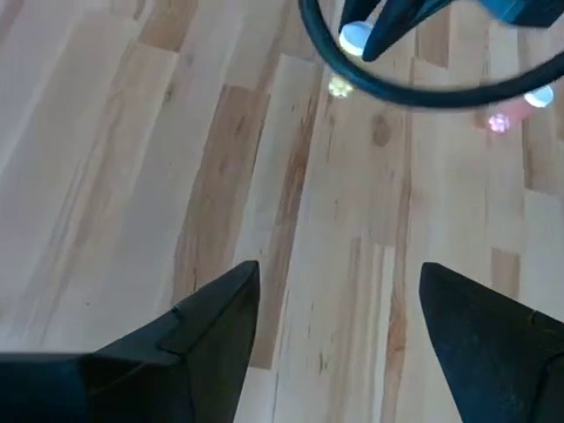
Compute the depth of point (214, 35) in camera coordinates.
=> ~36.1 centimetres
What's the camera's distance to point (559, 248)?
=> ~34.1 centimetres
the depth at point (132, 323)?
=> ~27.4 centimetres
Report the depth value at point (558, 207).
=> ~35.6 centimetres
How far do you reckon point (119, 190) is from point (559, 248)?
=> ~39.6 centimetres
